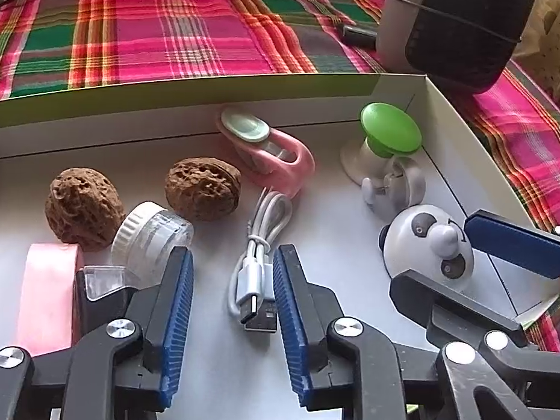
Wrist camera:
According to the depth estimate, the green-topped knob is 6 in from the camera.
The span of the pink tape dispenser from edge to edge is 1 in.
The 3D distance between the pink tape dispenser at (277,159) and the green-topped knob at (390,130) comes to 2 in.
